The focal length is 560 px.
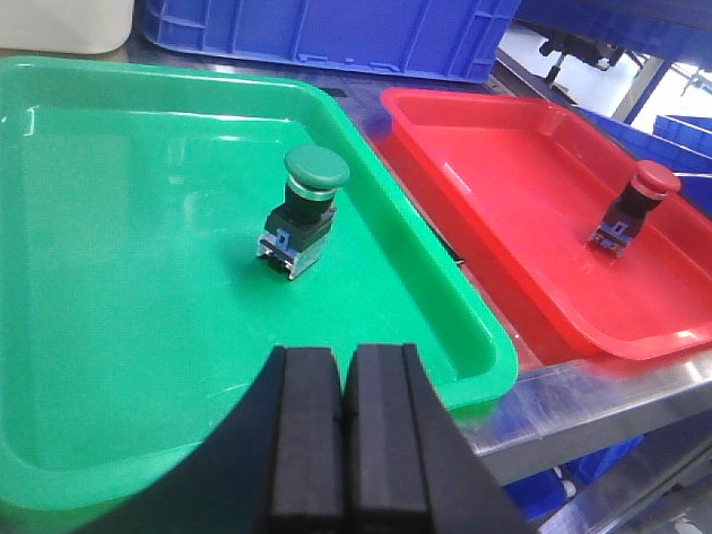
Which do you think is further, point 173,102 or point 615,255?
point 615,255

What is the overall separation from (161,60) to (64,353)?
0.332 metres

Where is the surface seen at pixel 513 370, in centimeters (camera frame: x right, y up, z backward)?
(8.5, -5.6, -30.8)

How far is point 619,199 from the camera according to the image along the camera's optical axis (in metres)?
0.475

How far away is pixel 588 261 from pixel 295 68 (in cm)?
34.3

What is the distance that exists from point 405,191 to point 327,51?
211 millimetres

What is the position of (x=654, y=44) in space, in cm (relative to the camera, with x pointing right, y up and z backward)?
(35.8, 26.7, -66.8)

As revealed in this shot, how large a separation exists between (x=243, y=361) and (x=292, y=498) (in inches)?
8.83

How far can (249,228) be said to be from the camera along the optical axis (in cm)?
36.7

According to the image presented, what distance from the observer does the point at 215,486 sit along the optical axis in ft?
0.234

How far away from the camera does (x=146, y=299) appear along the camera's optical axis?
0.299m

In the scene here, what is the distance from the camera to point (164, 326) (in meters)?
0.290

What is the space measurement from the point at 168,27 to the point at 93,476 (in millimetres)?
421

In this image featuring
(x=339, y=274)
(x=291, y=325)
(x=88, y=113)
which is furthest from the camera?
(x=88, y=113)

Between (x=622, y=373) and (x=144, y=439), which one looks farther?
(x=622, y=373)

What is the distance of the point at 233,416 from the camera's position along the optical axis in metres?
0.088

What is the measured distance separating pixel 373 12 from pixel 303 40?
0.079 metres

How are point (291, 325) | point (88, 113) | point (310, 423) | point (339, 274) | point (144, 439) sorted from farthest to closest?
point (88, 113)
point (339, 274)
point (291, 325)
point (144, 439)
point (310, 423)

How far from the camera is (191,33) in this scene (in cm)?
50.5

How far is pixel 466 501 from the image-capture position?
0.071 metres

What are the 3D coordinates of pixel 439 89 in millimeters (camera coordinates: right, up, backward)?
(97, 208, -647)

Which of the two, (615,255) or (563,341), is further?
(615,255)

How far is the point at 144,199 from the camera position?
35.7 cm
